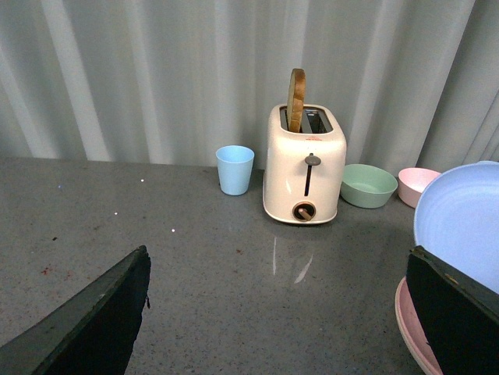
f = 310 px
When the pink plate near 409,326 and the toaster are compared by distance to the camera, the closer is the pink plate.
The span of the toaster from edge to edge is 0.13 metres.
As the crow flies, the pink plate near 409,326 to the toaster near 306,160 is 0.26 metres.
